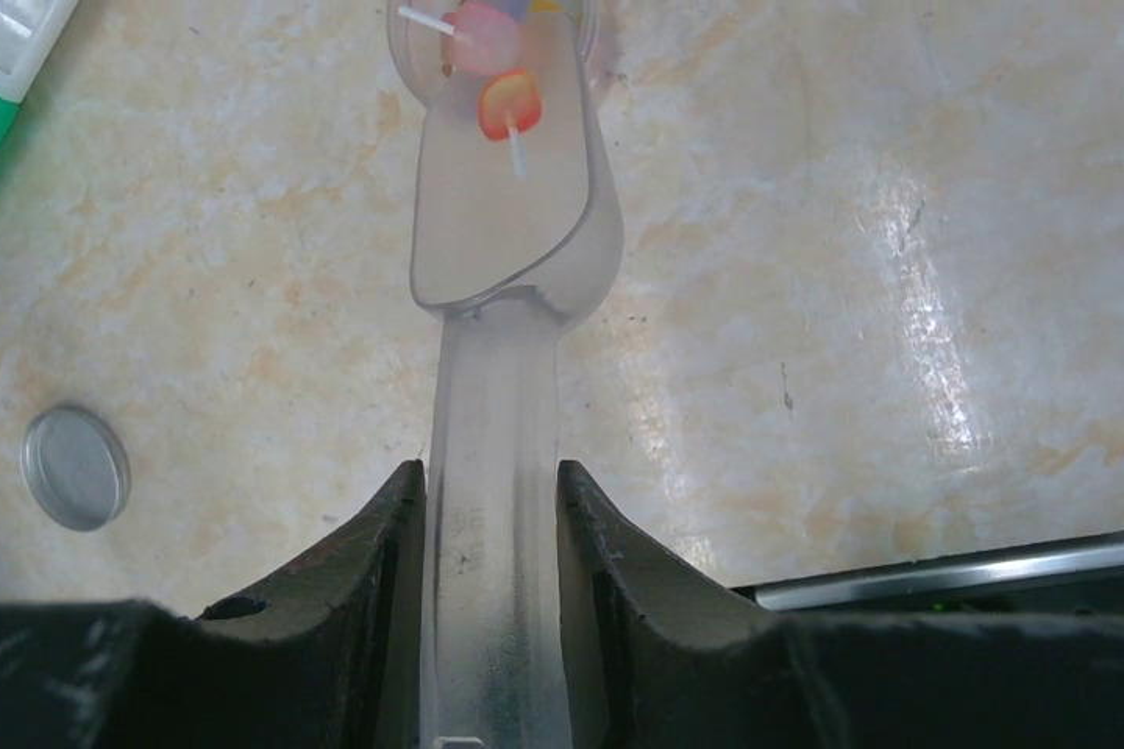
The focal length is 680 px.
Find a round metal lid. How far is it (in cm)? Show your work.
Location: (74, 456)
Endpoints: (47, 411), (104, 524)
Size in pixels = √((104 − 47)² + (524 − 411)²) = 127 px
Physical size ≈ 8.5 cm
Distance from the camera = focal length × physical size ÷ size in pixels = 680 × 8.5 ÷ 127 = 45.5 cm
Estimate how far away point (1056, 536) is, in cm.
28.4
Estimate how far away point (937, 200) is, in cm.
27.4
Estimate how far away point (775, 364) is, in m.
0.31
